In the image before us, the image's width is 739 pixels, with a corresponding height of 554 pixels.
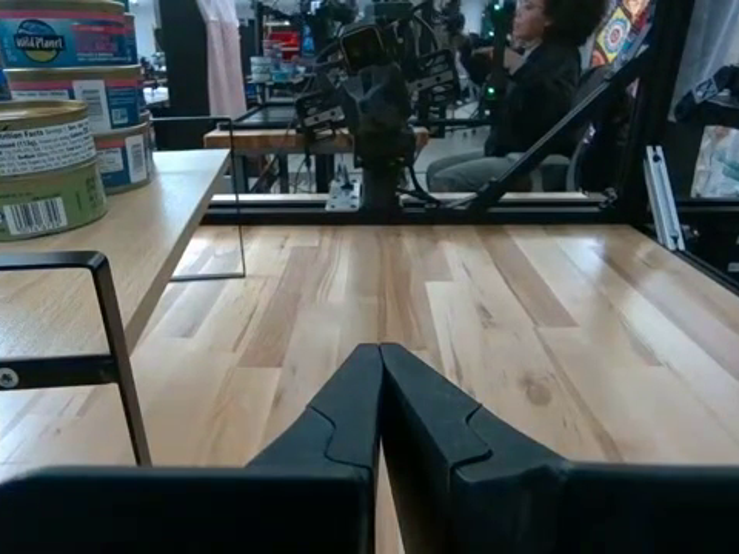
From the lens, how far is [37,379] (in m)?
0.154

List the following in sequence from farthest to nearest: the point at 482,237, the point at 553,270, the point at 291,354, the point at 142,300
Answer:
the point at 482,237 → the point at 553,270 → the point at 291,354 → the point at 142,300

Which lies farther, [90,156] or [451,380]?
[451,380]

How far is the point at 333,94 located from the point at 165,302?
302 millimetres

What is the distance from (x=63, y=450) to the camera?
0.316 metres

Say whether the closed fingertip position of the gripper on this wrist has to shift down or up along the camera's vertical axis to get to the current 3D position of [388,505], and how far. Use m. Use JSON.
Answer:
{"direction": "down", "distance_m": 0.111}

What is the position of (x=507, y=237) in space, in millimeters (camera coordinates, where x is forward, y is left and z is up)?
(702, -189, 54)

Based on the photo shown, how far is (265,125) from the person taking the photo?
1909mm

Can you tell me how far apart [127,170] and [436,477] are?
364mm

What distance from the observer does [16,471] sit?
0.978 feet

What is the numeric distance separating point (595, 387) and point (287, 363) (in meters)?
0.242

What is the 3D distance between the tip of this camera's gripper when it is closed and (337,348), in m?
0.332

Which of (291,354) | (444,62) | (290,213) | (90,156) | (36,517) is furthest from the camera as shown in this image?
(290,213)

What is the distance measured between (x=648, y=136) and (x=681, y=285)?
0.818ft

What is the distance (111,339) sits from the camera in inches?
6.15

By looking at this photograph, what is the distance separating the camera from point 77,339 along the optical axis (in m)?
0.165

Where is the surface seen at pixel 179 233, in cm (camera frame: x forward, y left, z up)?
(26.8, 10.5, 2.4)

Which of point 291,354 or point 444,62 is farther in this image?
point 444,62

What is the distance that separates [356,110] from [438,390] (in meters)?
0.534

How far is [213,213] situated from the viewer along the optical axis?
758mm

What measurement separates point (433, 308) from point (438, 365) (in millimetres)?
102

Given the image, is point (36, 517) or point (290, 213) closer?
point (36, 517)

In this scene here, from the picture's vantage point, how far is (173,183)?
0.374 m

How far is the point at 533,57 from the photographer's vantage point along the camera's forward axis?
6.592 ft

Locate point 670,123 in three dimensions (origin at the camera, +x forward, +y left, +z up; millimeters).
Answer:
(699, -406, 207)

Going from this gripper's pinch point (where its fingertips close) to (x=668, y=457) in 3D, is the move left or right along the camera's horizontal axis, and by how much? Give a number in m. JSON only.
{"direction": "right", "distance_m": 0.185}

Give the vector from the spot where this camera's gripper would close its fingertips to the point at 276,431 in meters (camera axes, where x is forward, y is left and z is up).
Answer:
(0.229, 0.067, -0.086)
